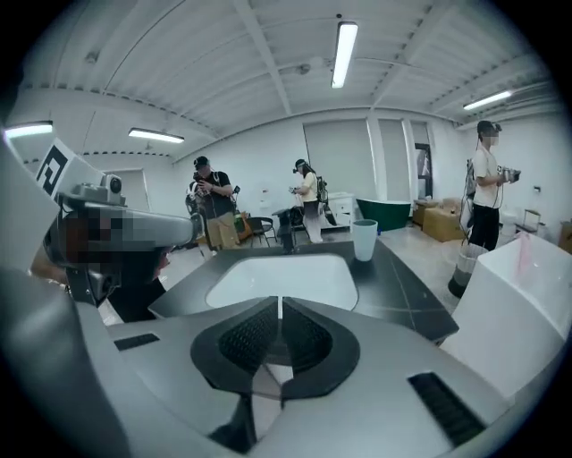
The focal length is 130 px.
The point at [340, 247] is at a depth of 57 cm.
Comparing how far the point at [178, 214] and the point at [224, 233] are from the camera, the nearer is the point at [224, 233].
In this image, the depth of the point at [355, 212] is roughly 302 cm.
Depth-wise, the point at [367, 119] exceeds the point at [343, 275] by 197 cm.
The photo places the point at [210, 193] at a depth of 152 cm.
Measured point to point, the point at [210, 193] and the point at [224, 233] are 52 cm apart.
